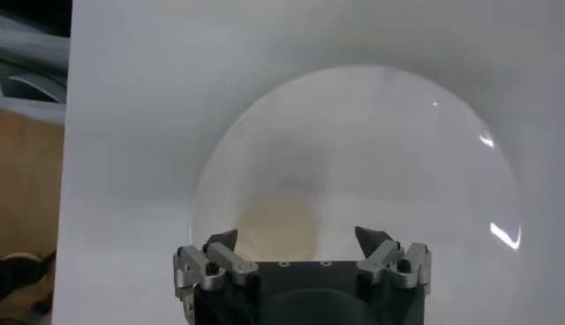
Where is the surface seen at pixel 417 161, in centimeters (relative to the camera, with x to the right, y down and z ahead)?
(13.0, -0.7, 28.5)

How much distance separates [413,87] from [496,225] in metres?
0.165

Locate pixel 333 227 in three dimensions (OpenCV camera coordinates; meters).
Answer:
(0.048, 0.058, 0.285)

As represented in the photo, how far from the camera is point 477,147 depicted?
27.6 cm

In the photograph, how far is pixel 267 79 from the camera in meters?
0.278

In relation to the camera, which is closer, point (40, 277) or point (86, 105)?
point (86, 105)

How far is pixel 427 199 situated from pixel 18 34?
3.128 feet

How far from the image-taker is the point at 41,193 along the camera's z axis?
937 mm

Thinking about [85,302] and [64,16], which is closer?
[85,302]

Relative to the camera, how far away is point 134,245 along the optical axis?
0.276m

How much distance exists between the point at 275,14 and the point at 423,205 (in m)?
0.235

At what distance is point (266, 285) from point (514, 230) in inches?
11.10

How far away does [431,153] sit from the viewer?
28.4cm

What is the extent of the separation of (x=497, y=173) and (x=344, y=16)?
0.698 feet

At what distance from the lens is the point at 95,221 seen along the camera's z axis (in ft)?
0.894

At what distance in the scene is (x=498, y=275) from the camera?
29.6 centimetres

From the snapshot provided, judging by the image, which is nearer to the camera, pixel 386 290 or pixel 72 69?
pixel 386 290

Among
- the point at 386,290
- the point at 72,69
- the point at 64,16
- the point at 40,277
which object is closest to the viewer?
the point at 386,290

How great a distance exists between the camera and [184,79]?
0.894 ft

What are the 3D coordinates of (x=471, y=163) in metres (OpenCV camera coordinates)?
(0.183, -0.004, 0.282)

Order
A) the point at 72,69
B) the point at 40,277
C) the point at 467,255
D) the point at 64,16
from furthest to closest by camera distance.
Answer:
the point at 40,277 → the point at 64,16 → the point at 467,255 → the point at 72,69

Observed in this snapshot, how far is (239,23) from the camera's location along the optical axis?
0.273 meters

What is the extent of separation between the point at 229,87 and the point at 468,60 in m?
0.240
